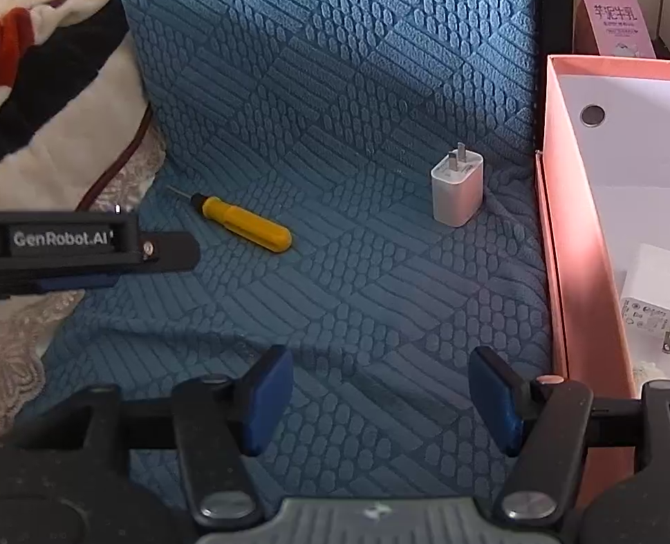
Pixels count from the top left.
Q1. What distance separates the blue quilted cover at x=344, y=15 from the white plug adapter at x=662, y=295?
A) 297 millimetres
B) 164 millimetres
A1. A

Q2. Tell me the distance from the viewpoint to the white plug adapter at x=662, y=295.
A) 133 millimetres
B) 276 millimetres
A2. B

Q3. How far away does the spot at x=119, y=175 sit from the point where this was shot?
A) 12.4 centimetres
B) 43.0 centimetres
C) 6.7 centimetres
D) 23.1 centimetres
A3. B

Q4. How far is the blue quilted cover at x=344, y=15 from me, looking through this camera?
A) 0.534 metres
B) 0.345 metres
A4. B

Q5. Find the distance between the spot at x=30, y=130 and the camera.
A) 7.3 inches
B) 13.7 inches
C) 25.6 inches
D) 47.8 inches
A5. B

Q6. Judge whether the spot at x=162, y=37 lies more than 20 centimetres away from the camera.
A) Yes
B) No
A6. A

